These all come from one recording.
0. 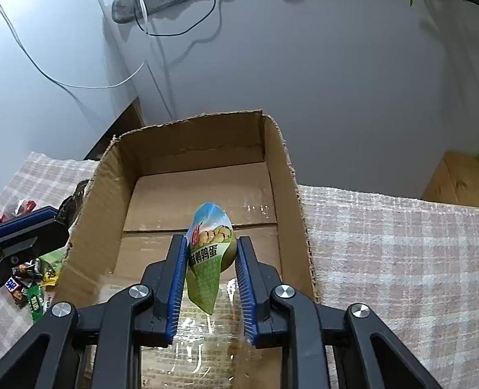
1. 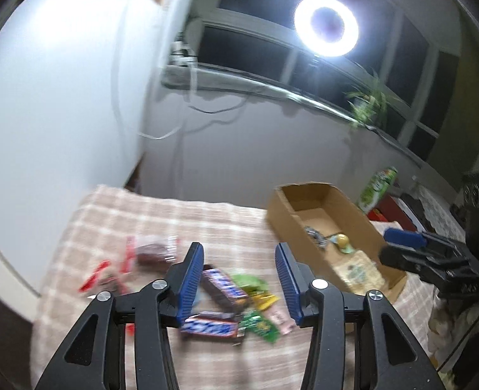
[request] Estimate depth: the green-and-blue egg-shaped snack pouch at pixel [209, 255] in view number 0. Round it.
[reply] approx. 11 centimetres
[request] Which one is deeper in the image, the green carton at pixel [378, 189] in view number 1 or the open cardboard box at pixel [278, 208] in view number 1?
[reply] the green carton
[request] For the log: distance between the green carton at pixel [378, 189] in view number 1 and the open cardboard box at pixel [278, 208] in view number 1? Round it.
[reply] approx. 88 centimetres
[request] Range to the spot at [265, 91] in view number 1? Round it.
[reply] approx. 59 centimetres
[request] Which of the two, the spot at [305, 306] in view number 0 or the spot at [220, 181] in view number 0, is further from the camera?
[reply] the spot at [220, 181] in view number 0
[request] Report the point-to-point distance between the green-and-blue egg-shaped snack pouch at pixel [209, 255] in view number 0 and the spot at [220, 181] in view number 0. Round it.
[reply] approx. 17 centimetres
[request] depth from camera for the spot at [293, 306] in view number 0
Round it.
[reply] approx. 8 centimetres
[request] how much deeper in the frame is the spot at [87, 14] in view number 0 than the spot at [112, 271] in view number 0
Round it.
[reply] approx. 23 centimetres
